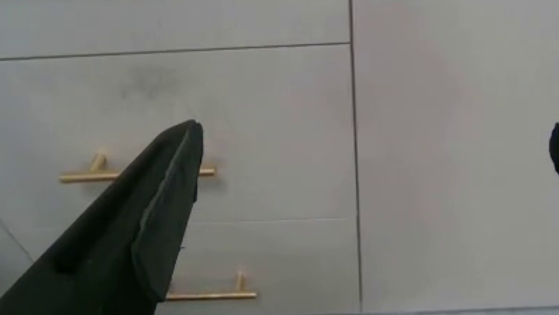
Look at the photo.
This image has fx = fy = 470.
If you stretched a string from the drawers at column 119, row 105 straight to the spot at pixel column 324, row 60, how long would it be?
1. 0.108 meters
2. 0.188 meters
2
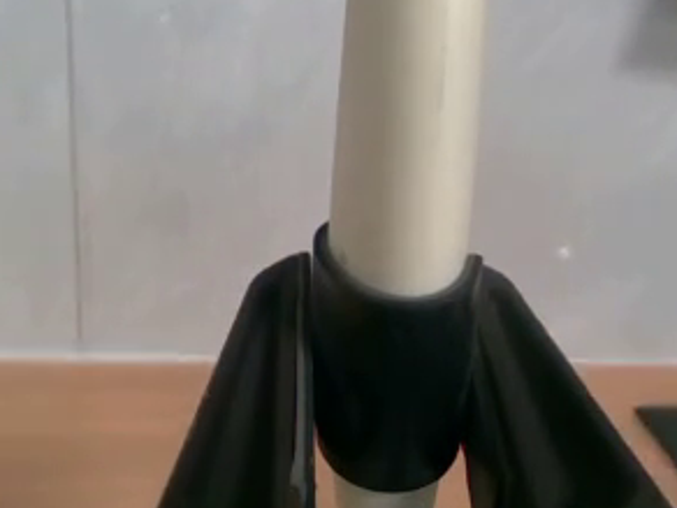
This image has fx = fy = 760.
If you stretched a string from the spot at pixel column 54, row 207 straight to the spot at pixel column 188, row 168, how long would it be?
1. 0.030 meters
2. 0.058 meters
3. 0.114 meters
4. 0.221 meters
3
